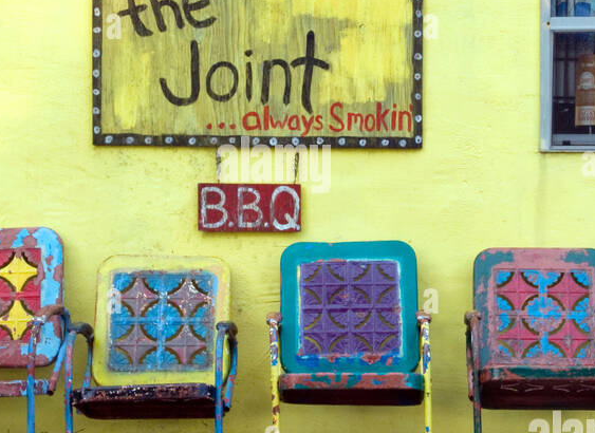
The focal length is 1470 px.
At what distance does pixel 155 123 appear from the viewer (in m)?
7.38

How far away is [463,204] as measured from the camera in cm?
736

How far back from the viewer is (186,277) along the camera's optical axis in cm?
732

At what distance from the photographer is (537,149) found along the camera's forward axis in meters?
7.33

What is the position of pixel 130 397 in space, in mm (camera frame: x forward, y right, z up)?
(6697, -762, -827)

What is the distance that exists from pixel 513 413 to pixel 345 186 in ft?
4.63

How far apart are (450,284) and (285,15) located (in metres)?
1.58

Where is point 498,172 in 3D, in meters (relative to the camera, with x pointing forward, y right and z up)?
(7.35, 1.00, 0.22)

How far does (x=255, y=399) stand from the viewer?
24.3 feet

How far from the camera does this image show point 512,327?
714cm

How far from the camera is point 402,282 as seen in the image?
7.22 m

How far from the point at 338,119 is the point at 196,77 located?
0.75m

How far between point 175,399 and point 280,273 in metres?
0.98

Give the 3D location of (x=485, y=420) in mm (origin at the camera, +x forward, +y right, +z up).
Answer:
(7338, 936, -1018)

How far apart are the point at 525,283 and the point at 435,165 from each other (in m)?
0.74

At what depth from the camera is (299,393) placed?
22.3ft

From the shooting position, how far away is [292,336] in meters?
7.22

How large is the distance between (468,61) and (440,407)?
1730 mm
